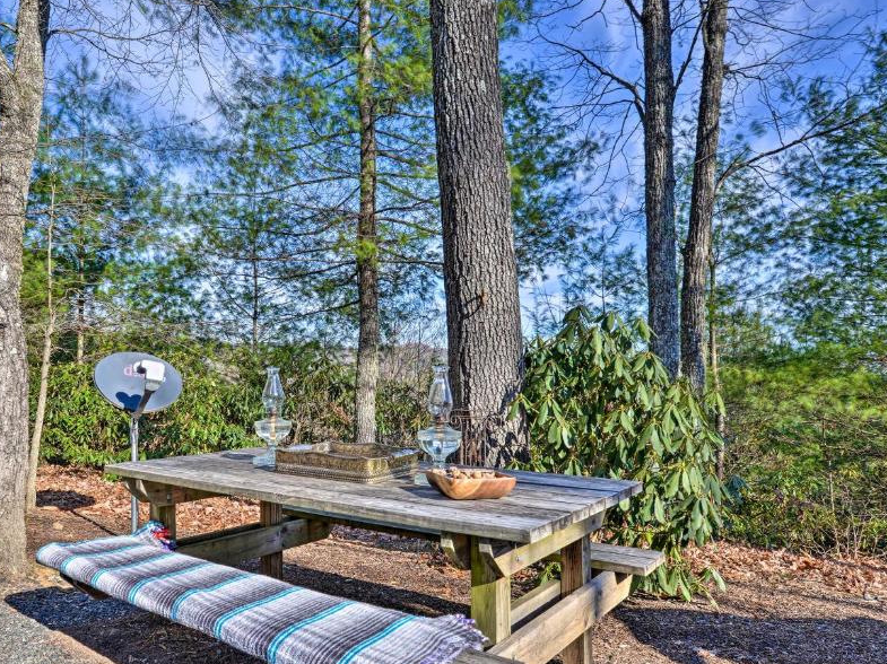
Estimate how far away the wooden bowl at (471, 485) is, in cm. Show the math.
Edge pixels: (428, 482), (516, 482)
Real size ≈ 28.4 cm
Size in pixels = 516 - 428 = 88 px
Focal length ≈ 610 px
Distance = focal length × real size / size in pixels = 610 × 28.4 / 88 = 196.9 cm
